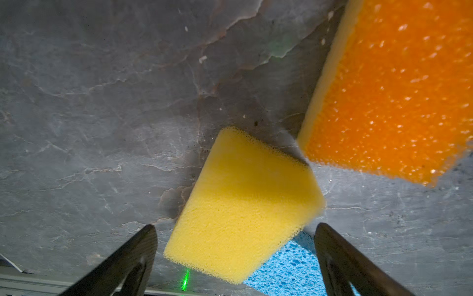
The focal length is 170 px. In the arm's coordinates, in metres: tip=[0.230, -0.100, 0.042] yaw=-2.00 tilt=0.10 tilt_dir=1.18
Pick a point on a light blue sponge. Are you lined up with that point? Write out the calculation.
Light blue sponge: pixel (289, 274)
Spot straight below the gripper: (236, 219)
Error right in the image: about 0.047 m
Error up in the image: about -0.078 m
Image right, in the arm's axes = (cos(yaw), sin(yaw)) = (cos(-2.00), sin(-2.00)) = (-0.416, -0.909)
Image up, in the arm's axes = (-sin(yaw), cos(yaw)) = (0.909, -0.416)
Move = error right * image right + error up * image up = 0.047 * (-0.416, -0.909) + (-0.078) * (0.909, -0.416) = (-0.090, -0.010) m
Target = tip + move = (0.230, -0.100) + (-0.090, -0.010) = (0.140, -0.110) m
Distance to move = sqrt((-0.090)^2 + (-0.010)^2) = 0.091 m
Lined up (within 0.02 m)? 0.091 >= 0.02, so no
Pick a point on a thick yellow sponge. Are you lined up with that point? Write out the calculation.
Thick yellow sponge: pixel (255, 198)
Spot straight below the gripper: (236, 219)
Error right in the image: about 0.010 m
Error up in the image: about 0.018 m
Image right, in the arm's axes = (cos(yaw), sin(yaw)) = (cos(-2.00), sin(-2.00)) = (-0.416, -0.909)
Image up, in the arm's axes = (-sin(yaw), cos(yaw)) = (0.909, -0.416)
Move = error right * image right + error up * image up = 0.010 * (-0.416, -0.909) + 0.018 * (0.909, -0.416) = (0.012, -0.017) m
Target = tip + move = (0.230, -0.100) + (0.012, -0.017) = (0.242, -0.117) m
Distance to move = sqrt(0.012^2 + (-0.017)^2) = 0.021 m
Lined up (within 0.02 m)? 0.021 >= 0.02, so no
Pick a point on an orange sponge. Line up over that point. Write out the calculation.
Orange sponge: pixel (388, 121)
Spot straight below the gripper: (236, 219)
Error right in the image: about 0.067 m
Error up in the image: about 0.062 m
Image right, in the arm's axes = (cos(yaw), sin(yaw)) = (cos(-2.00), sin(-2.00)) = (-0.416, -0.909)
Image up, in the arm's axes = (-sin(yaw), cos(yaw)) = (0.909, -0.416)
Move = error right * image right + error up * image up = 0.067 * (-0.416, -0.909) + 0.062 * (0.909, -0.416) = (0.028, -0.087) m
Target = tip + move = (0.230, -0.100) + (0.028, -0.087) = (0.258, -0.187) m
Distance to move = sqrt(0.028^2 + (-0.087)^2) = 0.091 m
Already lined up (within 0.02 m)? 0.091 >= 0.02, so no
